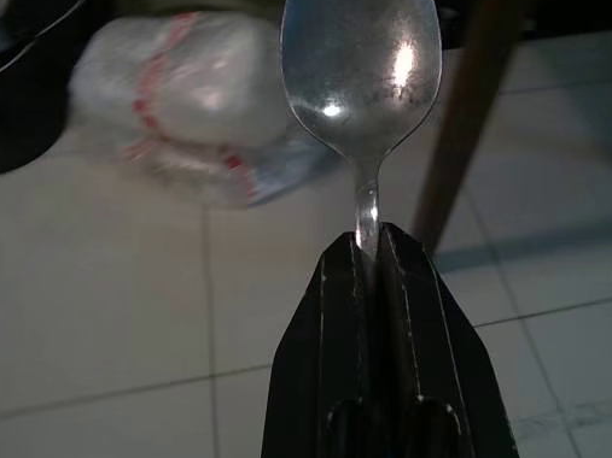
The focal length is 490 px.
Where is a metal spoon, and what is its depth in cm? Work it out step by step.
Location: (361, 40)
Opposite edges: (286, 88), (437, 88)
Apparent span = 437 - 286 = 151 px
Physical span: about 4.0 cm
Depth = focal length * physical span / apparent span = 490 * 4.0 / 151 = 13.0 cm
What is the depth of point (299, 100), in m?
0.13
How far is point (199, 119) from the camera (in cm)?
86.0
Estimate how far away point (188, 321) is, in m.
0.88
